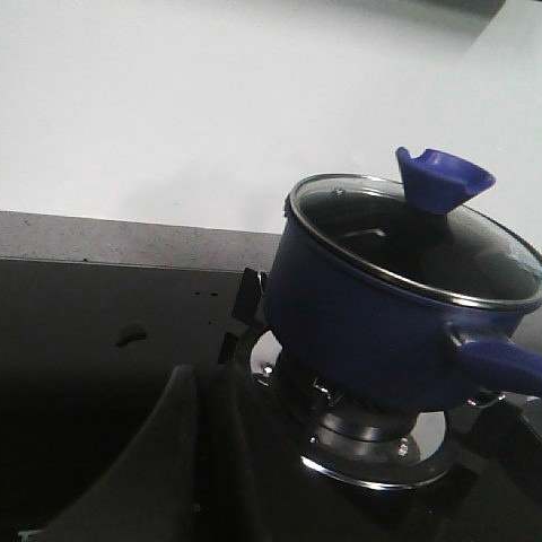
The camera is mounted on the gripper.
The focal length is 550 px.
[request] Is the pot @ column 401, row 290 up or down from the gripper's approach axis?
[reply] down
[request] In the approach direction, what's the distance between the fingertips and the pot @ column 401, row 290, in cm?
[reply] 16.6
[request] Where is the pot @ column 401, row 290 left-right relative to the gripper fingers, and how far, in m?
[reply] right 0.103
